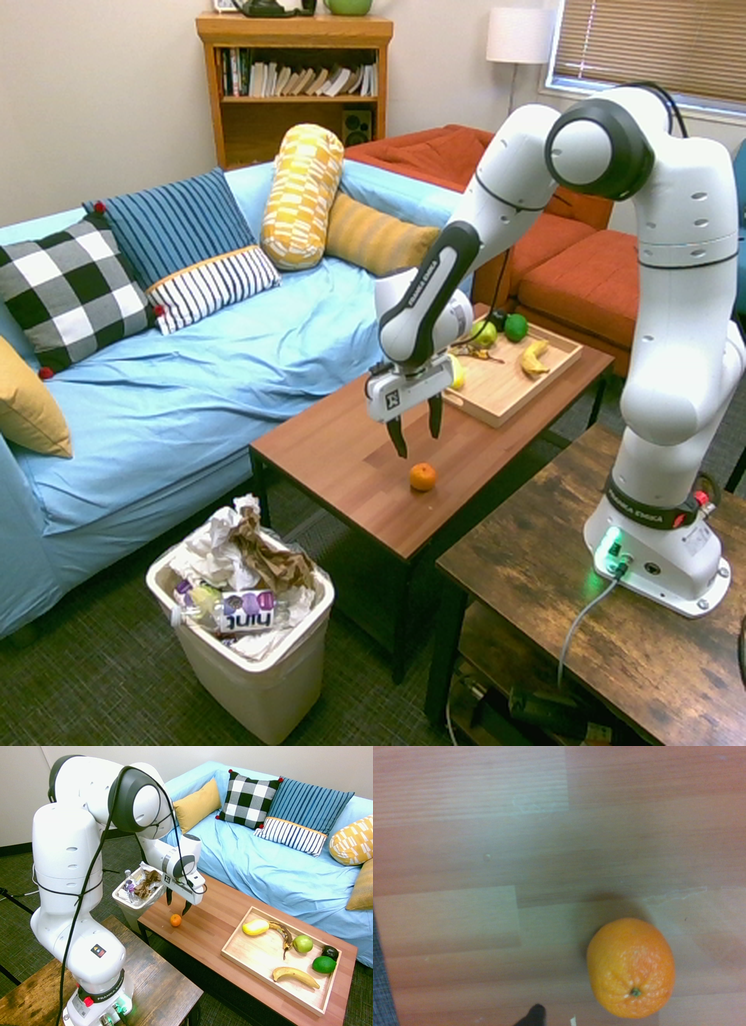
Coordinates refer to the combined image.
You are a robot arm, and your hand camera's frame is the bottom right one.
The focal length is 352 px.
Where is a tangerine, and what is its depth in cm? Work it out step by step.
Position in the image: (630, 967)
Edge pixels: (589, 976), (673, 960)
Apparent size = √((673 - 589)² + (976 - 960)²) = 86 px
Actual size ≈ 4.5 cm
Depth = focal length · actual size / apparent size = 352 · 4.5 / 86 = 18.4 cm
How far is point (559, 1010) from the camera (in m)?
0.228
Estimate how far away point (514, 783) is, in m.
0.196
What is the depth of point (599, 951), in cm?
19.1
